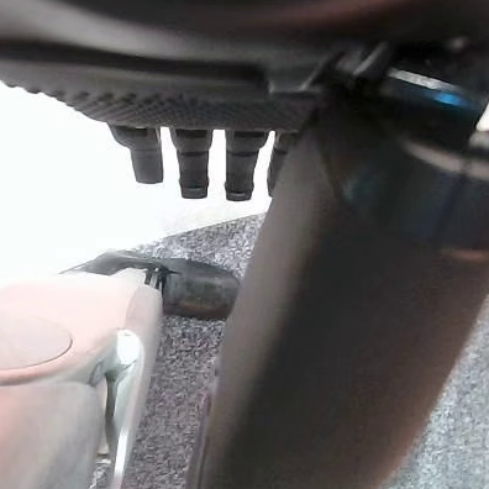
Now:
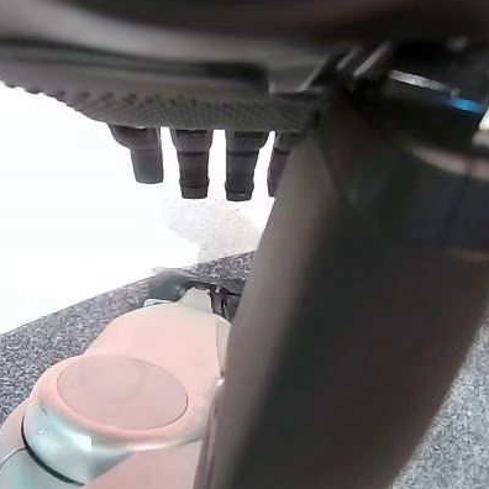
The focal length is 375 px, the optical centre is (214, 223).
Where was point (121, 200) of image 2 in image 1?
[55, 182]
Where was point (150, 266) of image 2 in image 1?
[89, 249]
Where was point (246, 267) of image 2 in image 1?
[191, 245]
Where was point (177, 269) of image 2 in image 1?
[118, 252]
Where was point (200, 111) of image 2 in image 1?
on the gripper
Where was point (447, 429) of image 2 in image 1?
hidden
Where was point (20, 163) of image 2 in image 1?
out of view
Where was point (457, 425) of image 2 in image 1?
hidden
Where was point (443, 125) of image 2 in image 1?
on the gripper
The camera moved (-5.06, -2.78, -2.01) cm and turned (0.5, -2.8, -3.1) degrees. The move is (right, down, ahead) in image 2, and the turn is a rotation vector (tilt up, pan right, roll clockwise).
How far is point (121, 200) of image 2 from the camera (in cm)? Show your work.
Same point in image 1: (55, 182)
Lens distortion: small
Corrected for the turn = (55, 182) rotated by (-0.5, 2.8, 3.1) degrees = (79, 178)
Parallax in x = 79 - 121 = -42 px
Pixels from centre = 79 - 214 = -135 px
Depth = (focal length * move right - pixels from centre * move ahead) / parallax = (375 * (-5.06) - (-135) * (-2.01)) / (-42) = (-1897.5 - 271.35) / (-42) = -2168.85 / (-42) = 51.6 cm
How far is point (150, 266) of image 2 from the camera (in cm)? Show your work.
Same point in image 1: (89, 249)
Lens distortion: small
Corrected for the turn = (89, 249) rotated by (-0.5, 2.8, 3.1) degrees = (108, 246)
Parallax in x = 108 - 150 = -42 px
Pixels from centre = 108 - 214 = -106 px
Depth = (focal length * move right - pixels from centre * move ahead) / parallax = (375 * (-5.06) - (-106) * (-2.01)) / (-42) = (-1897.5 - 213.06) / (-42) = -2110.56 / (-42) = 50.3 cm
